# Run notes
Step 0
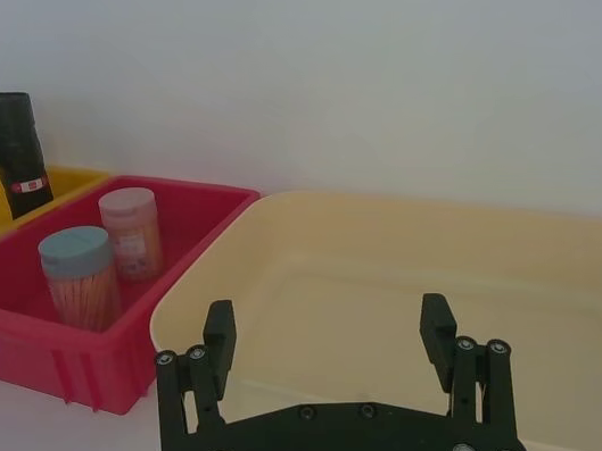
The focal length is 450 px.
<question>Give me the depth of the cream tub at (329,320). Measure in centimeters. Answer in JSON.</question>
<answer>{"answer_cm": 38.3}</answer>
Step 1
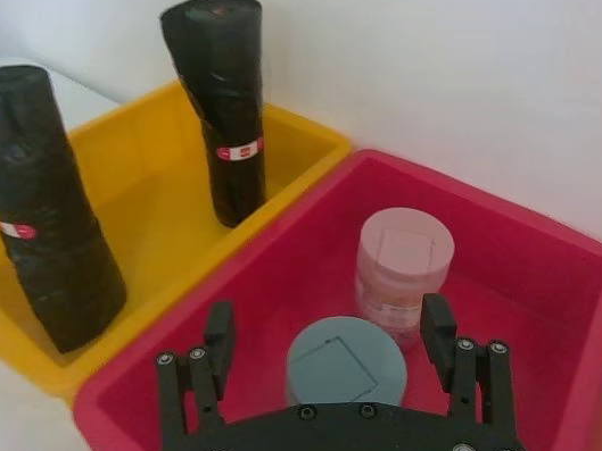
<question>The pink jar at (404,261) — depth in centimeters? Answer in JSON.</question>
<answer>{"answer_cm": 22.6}</answer>
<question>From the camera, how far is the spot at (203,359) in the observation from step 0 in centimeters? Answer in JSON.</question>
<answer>{"answer_cm": 14.5}</answer>
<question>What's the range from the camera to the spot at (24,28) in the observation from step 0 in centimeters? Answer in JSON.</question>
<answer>{"answer_cm": 46.9}</answer>
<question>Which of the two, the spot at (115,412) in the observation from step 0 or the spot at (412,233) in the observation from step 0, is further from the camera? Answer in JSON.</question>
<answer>{"answer": "spot at (412,233) in the observation from step 0"}</answer>
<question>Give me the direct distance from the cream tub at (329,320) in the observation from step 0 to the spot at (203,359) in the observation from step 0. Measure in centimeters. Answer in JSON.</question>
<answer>{"answer_cm": 24.7}</answer>
